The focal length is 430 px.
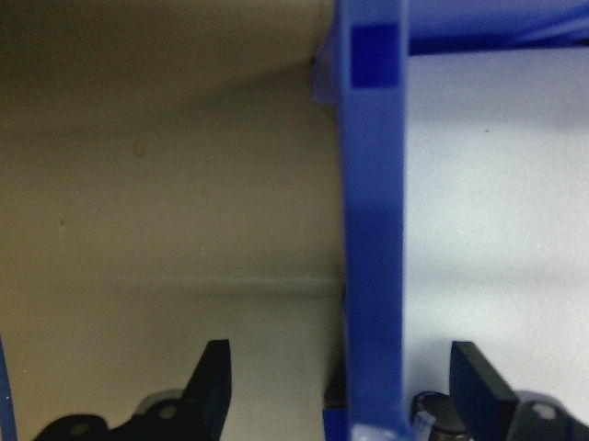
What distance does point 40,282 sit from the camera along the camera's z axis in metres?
0.228

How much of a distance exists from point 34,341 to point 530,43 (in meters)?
0.300

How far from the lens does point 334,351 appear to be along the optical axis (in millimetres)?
237

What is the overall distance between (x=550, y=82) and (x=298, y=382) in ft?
0.669

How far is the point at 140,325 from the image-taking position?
0.234 meters

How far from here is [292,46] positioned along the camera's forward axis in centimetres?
20.1

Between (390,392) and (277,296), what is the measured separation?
0.141 m

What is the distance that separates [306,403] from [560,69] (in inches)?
8.63

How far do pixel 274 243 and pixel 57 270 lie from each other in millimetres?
117

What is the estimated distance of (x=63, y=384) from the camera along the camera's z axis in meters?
0.243

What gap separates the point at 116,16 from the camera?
0.647 feet

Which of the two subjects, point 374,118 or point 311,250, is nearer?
point 374,118

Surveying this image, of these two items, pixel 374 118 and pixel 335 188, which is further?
pixel 335 188

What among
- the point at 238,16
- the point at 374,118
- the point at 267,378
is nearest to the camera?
the point at 374,118

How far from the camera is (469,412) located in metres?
0.127

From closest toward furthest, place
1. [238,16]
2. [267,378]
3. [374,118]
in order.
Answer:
[374,118], [238,16], [267,378]

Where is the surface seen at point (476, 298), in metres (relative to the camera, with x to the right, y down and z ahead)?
(0.093, 0.041, 0.224)

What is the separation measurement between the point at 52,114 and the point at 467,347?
210 millimetres

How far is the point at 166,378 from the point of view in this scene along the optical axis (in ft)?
0.794

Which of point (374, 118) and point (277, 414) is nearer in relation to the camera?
point (374, 118)

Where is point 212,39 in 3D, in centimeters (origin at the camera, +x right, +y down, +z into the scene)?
(-4.1, -8.5, 20.1)

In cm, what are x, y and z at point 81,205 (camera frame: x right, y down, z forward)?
(-11.2, -0.8, 21.9)

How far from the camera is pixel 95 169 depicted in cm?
21.5
